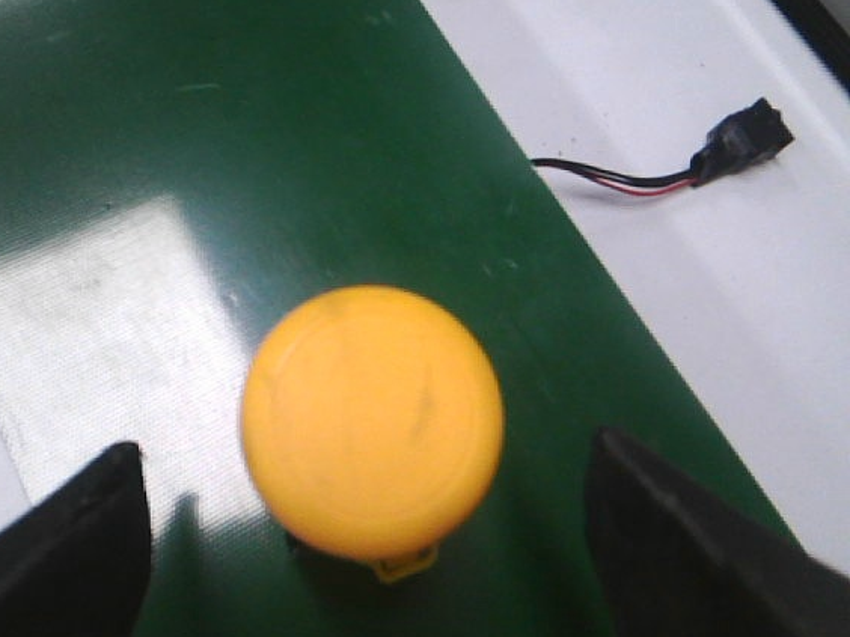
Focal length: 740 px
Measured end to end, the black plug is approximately 40 millimetres.
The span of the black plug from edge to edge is 20 millimetres.
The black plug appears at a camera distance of 281 millimetres.
